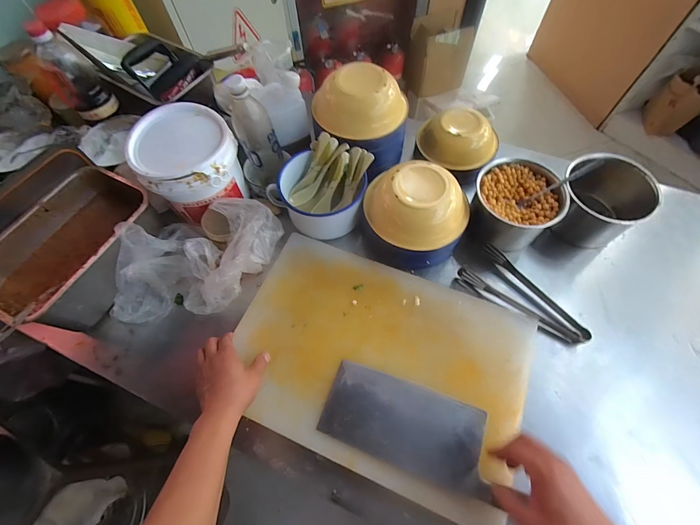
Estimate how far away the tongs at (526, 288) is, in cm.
59.4
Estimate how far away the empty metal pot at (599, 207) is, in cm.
62.1
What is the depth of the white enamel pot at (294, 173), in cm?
64.2
